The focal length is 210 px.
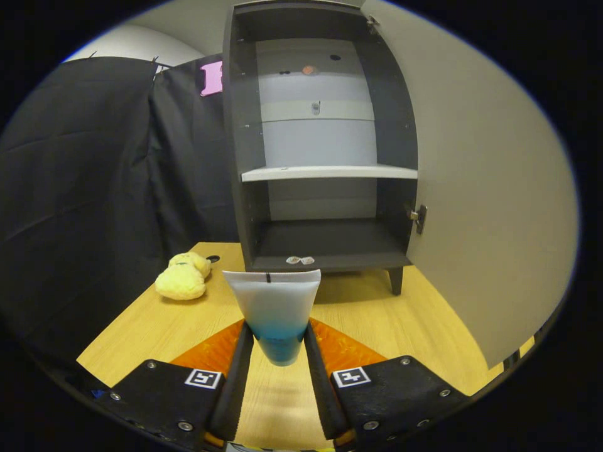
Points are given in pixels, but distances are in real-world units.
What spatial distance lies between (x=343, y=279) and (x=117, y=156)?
1100mm

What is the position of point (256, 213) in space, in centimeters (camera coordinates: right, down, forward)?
(-9.9, -3.2, 44.8)

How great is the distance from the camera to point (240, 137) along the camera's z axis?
0.334 meters

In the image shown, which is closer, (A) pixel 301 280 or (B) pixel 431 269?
(A) pixel 301 280

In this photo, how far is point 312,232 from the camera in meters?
0.545

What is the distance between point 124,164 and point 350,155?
97.1cm

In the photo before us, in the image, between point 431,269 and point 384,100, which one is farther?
point 384,100

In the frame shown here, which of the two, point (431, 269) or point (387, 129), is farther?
point (387, 129)

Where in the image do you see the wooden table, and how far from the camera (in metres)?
(376, 314), 0.378 metres

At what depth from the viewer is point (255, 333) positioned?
0.116 meters

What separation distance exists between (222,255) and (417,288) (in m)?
0.591

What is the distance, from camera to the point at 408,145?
36.4 centimetres

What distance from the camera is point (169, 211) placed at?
824 millimetres

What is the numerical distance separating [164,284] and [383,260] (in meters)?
0.489

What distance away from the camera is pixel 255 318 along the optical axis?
106 millimetres

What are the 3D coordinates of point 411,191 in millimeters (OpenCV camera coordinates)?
(223, -82, 368)

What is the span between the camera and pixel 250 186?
40.2cm

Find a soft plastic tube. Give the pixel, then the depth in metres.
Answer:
(276, 307), 0.100 metres

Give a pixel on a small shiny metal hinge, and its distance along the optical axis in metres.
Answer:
(418, 217), 0.340 metres

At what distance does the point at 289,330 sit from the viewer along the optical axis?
0.111 meters

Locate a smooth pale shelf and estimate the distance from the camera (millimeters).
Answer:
(329, 172), 339 millimeters
